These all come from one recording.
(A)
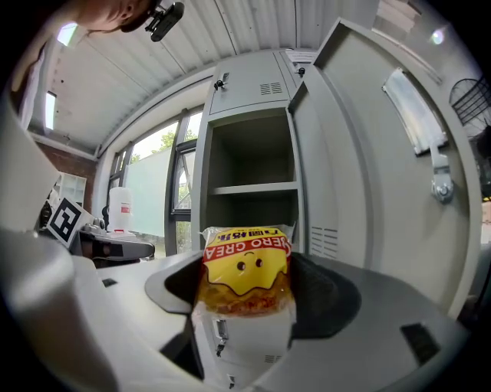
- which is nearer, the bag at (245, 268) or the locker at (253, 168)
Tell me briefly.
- The nearer one is the bag.
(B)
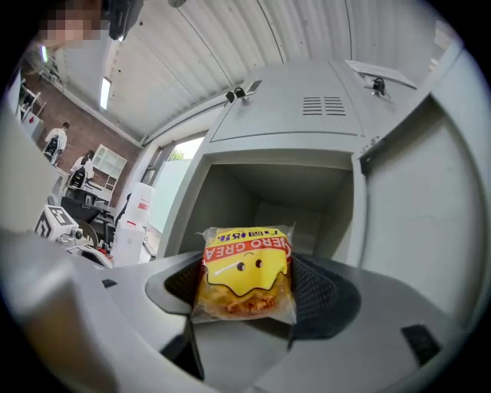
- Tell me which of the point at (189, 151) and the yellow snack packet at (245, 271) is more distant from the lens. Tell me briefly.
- the point at (189, 151)
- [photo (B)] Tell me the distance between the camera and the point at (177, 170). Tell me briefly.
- Roughly 176.2cm from the viewpoint.
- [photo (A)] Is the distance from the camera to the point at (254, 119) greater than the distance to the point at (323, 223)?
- yes
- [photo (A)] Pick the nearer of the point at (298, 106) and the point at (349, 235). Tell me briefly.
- That's the point at (349, 235).
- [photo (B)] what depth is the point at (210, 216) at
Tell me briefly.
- Somewhere near 25.8cm.
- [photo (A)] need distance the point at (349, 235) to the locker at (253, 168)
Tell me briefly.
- It's about 61.6cm.
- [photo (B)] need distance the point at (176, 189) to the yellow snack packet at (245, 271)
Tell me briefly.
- Around 188.5cm.
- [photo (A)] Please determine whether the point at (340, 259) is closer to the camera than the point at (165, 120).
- yes
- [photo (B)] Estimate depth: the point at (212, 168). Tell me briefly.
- Estimated at 23.5cm.
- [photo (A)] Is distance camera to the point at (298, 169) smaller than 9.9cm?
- no
